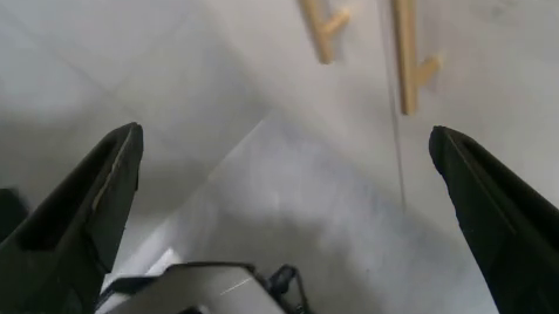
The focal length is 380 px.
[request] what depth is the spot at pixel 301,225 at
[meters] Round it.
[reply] 0.87
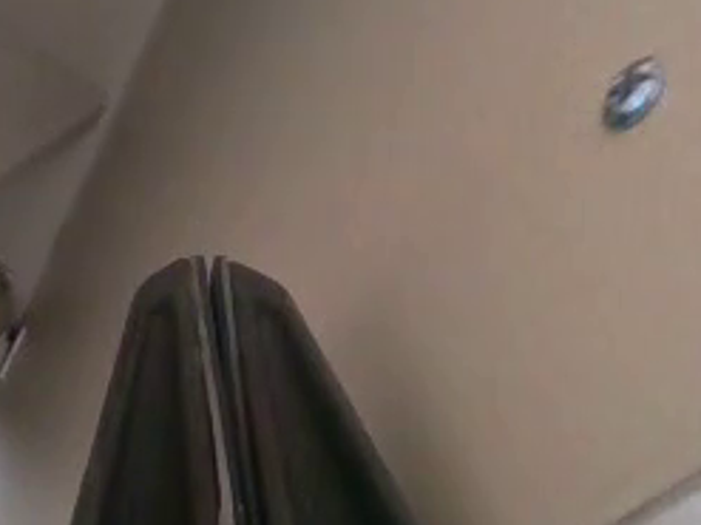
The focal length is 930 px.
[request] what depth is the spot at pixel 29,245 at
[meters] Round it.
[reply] 0.54
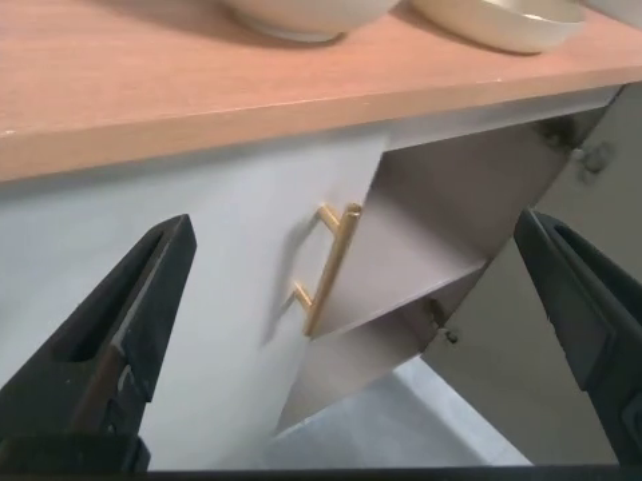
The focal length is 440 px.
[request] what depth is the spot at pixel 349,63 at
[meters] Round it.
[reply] 0.23
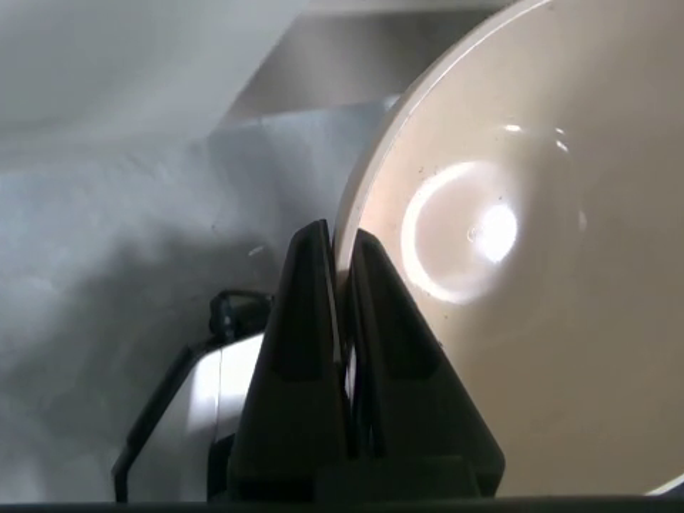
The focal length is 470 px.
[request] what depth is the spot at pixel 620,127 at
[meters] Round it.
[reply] 0.15
